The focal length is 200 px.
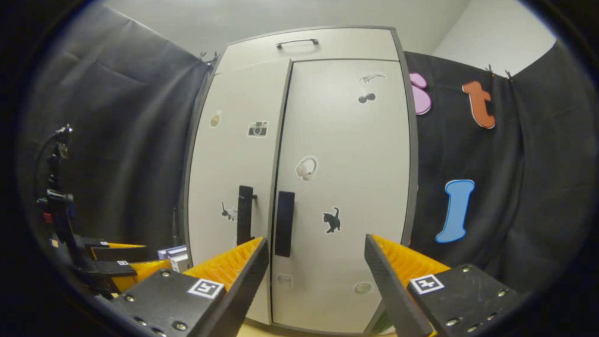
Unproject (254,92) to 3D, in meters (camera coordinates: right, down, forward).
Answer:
(-0.096, -0.175, 0.358)

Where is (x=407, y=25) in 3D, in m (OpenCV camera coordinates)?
(0.800, -1.229, 0.879)

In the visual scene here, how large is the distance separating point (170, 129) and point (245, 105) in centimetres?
58.8

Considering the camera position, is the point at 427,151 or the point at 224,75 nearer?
the point at 224,75

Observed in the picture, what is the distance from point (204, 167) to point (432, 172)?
654 millimetres

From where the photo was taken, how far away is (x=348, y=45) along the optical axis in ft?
1.077

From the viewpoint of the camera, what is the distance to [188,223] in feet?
1.271

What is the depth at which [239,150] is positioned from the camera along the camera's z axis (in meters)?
0.352

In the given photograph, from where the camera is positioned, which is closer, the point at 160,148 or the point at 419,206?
the point at 419,206

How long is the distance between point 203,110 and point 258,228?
0.324 m

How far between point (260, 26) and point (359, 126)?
1487 millimetres

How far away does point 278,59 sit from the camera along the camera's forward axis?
367 mm

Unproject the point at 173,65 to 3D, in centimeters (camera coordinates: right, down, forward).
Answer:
(-57.8, -50.1, 59.9)

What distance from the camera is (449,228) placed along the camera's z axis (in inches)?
19.51

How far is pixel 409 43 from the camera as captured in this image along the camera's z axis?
1085mm

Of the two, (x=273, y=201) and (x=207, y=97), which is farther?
(x=207, y=97)

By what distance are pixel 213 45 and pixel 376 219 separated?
1.903 metres

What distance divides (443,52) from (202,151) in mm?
1739

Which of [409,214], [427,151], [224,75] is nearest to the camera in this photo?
[409,214]

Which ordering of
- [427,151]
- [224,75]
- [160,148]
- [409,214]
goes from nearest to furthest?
1. [409,214]
2. [224,75]
3. [427,151]
4. [160,148]

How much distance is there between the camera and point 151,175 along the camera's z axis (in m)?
0.677

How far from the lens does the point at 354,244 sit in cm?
29.3

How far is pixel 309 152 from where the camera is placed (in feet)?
1.075
